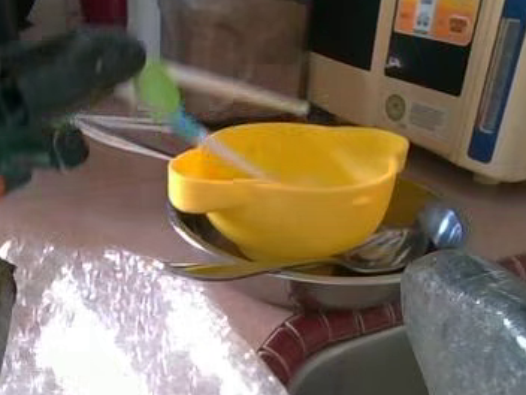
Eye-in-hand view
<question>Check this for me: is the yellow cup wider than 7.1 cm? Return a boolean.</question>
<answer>True</answer>
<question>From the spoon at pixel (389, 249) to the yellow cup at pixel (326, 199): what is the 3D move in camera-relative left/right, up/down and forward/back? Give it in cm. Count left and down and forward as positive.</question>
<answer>(+4, -2, -3)</answer>
